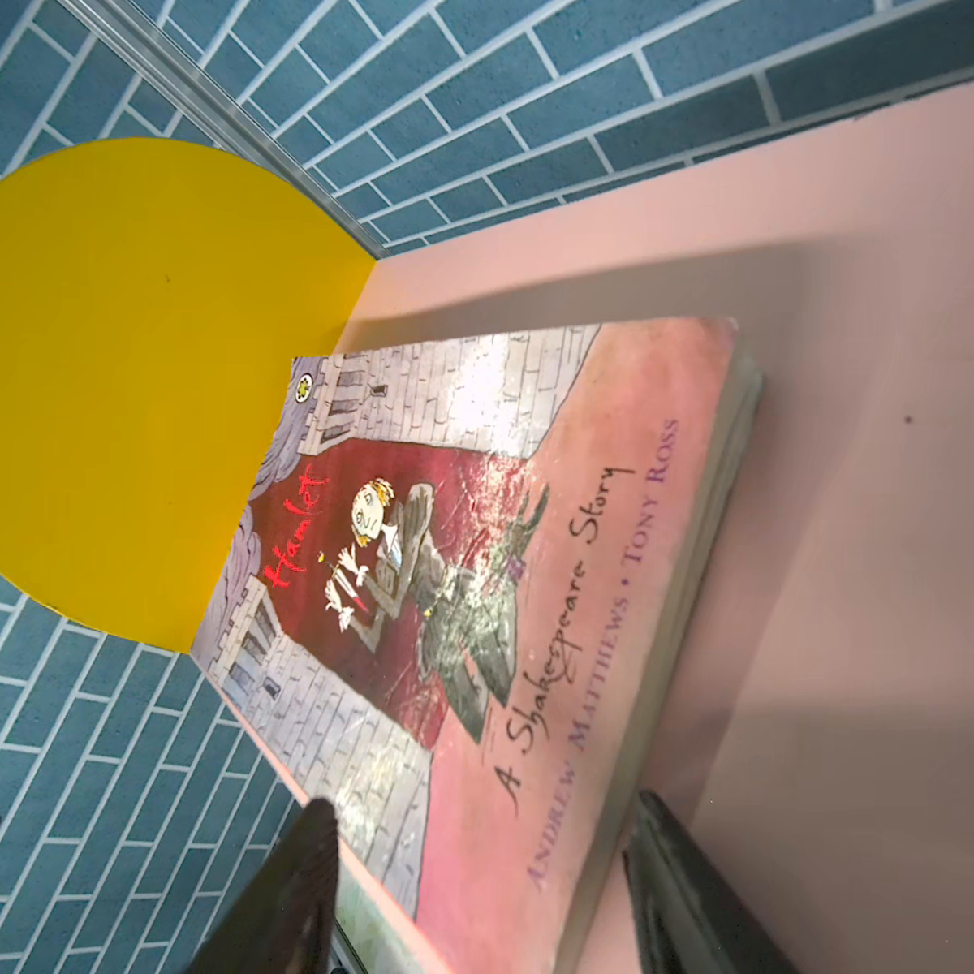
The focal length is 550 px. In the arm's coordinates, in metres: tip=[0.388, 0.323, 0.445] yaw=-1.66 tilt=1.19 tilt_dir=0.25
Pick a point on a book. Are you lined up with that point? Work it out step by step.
Book: at (440, 637)
Spot straight below the gripper: (528, 833)
Offset right in the image ~ -0.023 m
Offset up in the image ~ 0.043 m
Image right, in the arm's axes = (cos(yaw), sin(yaw)) = (cos(-1.66), sin(-1.66)) = (-0.089, -0.996)
Image up, in the arm's axes = (-sin(yaw), cos(yaw)) = (0.996, -0.089)
Move = offset right * image right + offset up * image up = -0.023 * (-0.089, -0.996) + 0.043 * (0.996, -0.089) = (0.045, 0.019) m
Goal = tip + move = (0.388, 0.323) + (0.045, 0.019) = (0.433, 0.342) m
Distance to move = sqrt(0.045**2 + 0.019**2) = 0.049 m
Lined up (within 0.02 m)? 0.049 >= 0.02, so no
